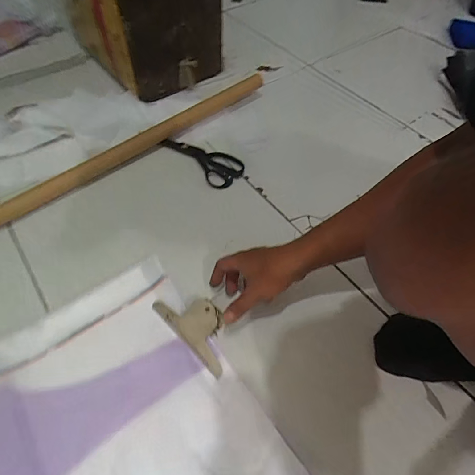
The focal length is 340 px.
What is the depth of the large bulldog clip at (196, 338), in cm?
47.3
